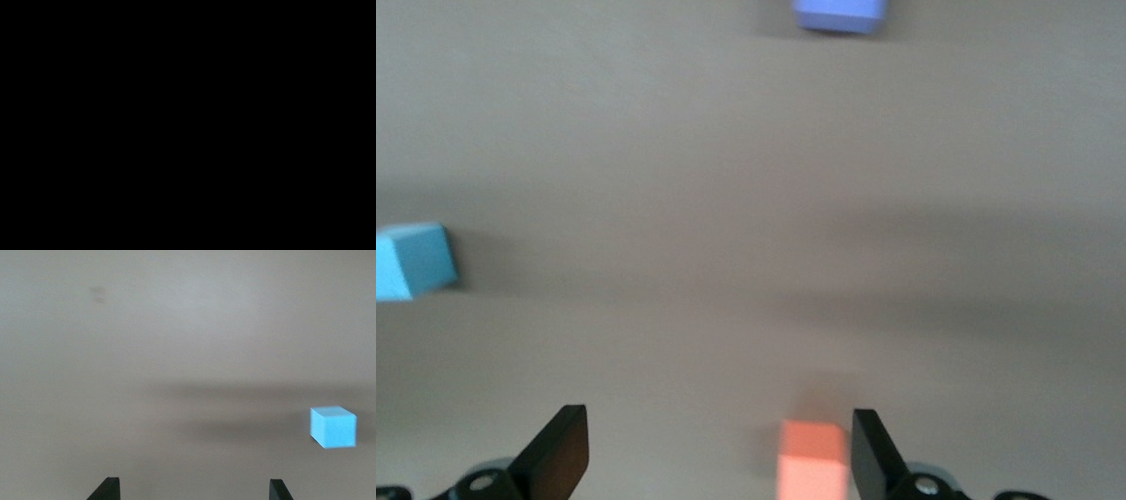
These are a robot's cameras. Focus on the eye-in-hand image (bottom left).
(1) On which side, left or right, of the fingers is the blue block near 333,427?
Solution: right
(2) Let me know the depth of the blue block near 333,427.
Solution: roughly 17.9 inches
